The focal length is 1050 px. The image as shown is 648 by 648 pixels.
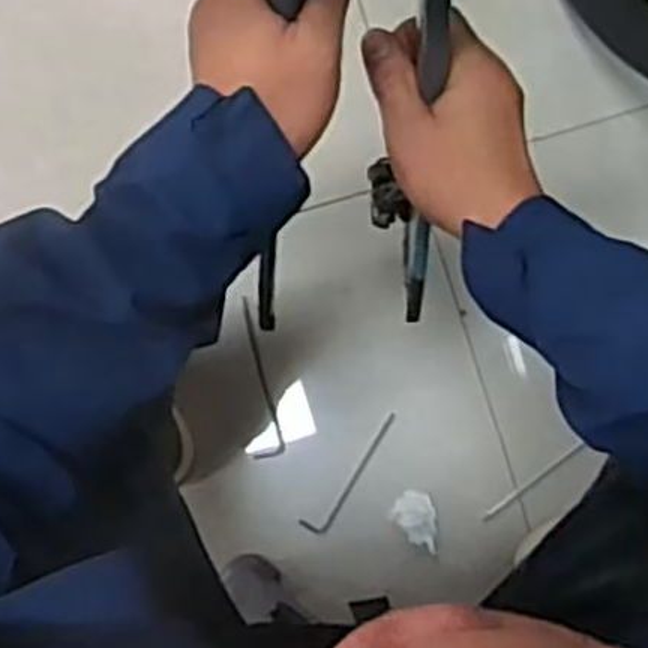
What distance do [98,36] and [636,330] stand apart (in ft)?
2.555

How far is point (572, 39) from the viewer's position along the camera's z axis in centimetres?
108.2

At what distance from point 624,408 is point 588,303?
0.053 metres

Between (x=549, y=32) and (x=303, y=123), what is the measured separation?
2.172 ft

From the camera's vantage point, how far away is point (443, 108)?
55.5 cm

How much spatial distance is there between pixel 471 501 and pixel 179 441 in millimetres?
286

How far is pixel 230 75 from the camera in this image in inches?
19.67

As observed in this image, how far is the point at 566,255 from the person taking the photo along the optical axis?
518mm

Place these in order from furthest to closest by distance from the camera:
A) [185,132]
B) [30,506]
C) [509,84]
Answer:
1. [509,84]
2. [185,132]
3. [30,506]

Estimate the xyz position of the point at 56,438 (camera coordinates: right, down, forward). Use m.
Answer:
(-0.120, 0.051, 0.460)

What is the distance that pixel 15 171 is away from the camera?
1073 millimetres

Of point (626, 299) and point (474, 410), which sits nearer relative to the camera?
point (626, 299)

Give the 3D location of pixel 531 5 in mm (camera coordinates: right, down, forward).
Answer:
(211, -324, 1096)

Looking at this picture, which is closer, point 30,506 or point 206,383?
point 30,506

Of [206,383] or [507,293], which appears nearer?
[507,293]

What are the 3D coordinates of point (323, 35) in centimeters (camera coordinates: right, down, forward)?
(-0.1, -13.6, 50.2)

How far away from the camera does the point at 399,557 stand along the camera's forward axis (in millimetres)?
1001

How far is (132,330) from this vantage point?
1.562 feet

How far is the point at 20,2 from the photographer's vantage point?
1.111m

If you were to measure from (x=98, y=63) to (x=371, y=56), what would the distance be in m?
0.593

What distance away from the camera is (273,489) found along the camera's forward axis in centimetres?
101.8

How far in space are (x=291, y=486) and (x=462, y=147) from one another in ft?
1.778

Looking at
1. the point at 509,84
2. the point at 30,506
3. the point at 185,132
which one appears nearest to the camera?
the point at 30,506
